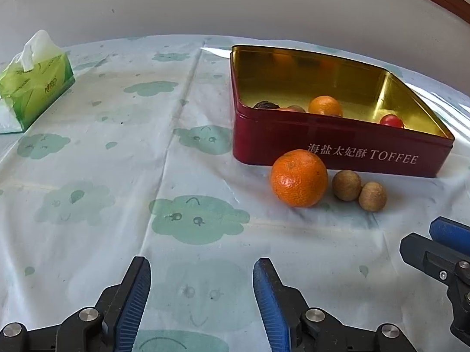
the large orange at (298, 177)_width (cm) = 4.0
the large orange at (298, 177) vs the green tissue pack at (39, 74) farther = green tissue pack
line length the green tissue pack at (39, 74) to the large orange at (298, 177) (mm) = 335
